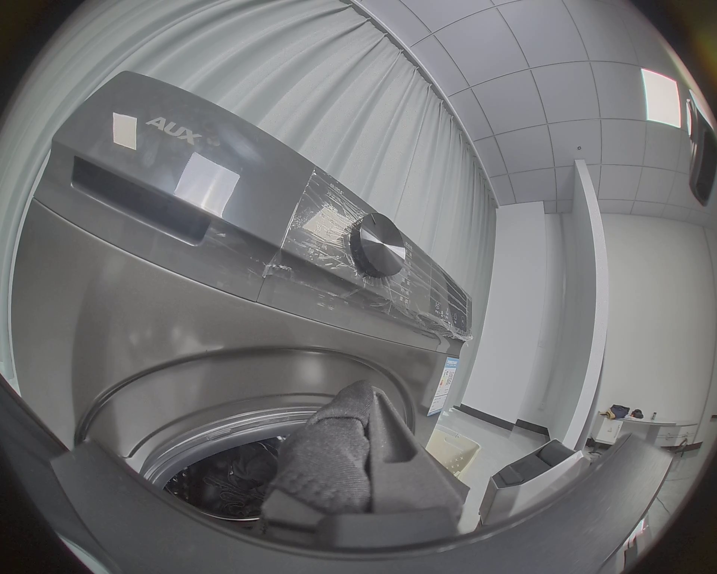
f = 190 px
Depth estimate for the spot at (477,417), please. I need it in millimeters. 1755
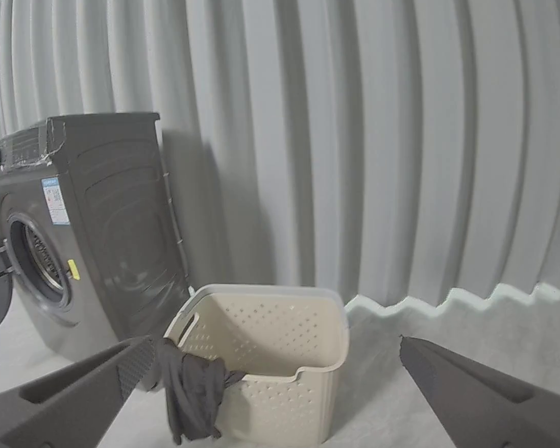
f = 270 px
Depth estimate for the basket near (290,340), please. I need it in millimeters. 731
